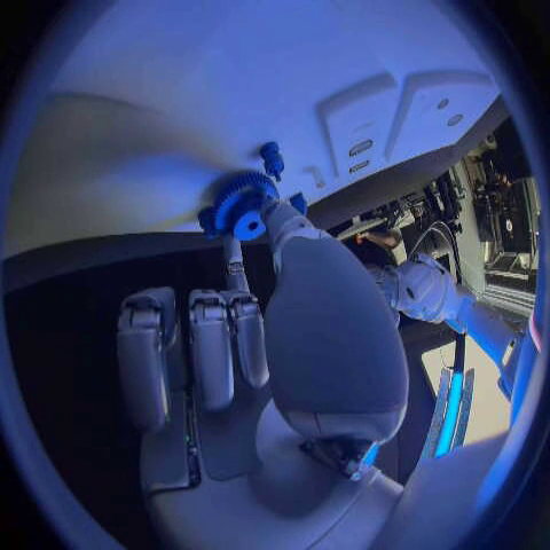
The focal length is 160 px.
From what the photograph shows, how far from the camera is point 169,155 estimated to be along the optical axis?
64 mm

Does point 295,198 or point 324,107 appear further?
point 295,198

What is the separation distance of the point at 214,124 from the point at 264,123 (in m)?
0.03

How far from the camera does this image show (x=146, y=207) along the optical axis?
0.09 meters

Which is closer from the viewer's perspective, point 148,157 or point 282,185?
point 148,157

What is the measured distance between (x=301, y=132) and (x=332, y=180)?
0.341ft

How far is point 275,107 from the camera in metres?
0.06

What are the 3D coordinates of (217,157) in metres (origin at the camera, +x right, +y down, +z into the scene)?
(-0.034, -0.059, 0.083)

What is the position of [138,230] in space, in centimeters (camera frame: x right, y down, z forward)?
(-12.4, -3.3, 11.1)

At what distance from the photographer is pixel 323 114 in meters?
0.07

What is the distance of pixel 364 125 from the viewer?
76mm

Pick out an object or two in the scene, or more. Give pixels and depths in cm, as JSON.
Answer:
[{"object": "round blue toothed gear", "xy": [240, 207], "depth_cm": 11.6}]

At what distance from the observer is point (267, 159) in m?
0.09

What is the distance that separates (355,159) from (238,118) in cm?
11.7

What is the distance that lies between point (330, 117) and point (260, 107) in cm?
4.1

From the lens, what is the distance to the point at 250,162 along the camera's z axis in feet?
0.33

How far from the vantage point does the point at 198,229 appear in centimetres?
17.0

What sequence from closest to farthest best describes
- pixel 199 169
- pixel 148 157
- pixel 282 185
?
pixel 148 157 < pixel 199 169 < pixel 282 185
